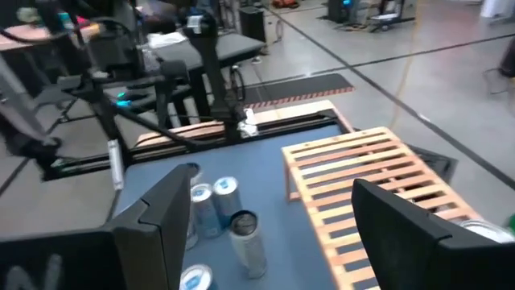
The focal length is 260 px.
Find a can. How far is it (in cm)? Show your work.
Position in the image: (244, 234)
Endpoints: (233, 247), (262, 241)
Apparent size = √((262 - 233)² + (247 - 241)²) = 30 px
Physical size ≈ 5.2 cm
Depth = focal length × physical size / apparent size = 260 × 5.2 / 30 = 45.1 cm
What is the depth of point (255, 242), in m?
0.46
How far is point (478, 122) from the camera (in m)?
2.24
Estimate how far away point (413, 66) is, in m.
3.25
